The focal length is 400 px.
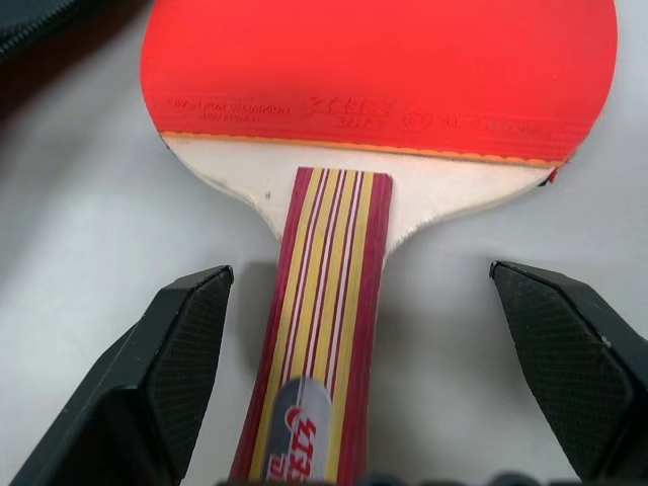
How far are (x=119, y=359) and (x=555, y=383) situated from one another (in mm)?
78

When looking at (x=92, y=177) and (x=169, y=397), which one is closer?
(x=169, y=397)

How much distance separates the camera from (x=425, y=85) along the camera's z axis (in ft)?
0.371

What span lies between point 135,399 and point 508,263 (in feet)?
0.275

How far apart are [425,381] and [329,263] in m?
0.038

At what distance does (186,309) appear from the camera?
0.073 m

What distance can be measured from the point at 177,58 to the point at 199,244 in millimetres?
58

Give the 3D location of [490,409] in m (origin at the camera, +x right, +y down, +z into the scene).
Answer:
(0.041, 0.040, 0.093)

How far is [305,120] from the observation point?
0.115 meters

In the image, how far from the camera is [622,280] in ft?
0.341

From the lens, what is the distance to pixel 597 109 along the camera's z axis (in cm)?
11.2

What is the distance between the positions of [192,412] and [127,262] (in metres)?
0.062

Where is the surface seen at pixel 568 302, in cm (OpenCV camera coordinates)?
(4.6, 1.1, 7.2)

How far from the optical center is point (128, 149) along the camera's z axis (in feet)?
0.437

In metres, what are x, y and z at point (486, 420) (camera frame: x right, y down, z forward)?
(0.039, 0.042, 0.092)

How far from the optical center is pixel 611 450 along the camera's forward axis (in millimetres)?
62

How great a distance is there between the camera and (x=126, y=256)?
12.0cm

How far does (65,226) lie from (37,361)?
41 mm

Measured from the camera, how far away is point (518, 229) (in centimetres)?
11.3

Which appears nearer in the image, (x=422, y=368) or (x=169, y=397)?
(x=169, y=397)

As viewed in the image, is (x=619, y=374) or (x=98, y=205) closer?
(x=619, y=374)
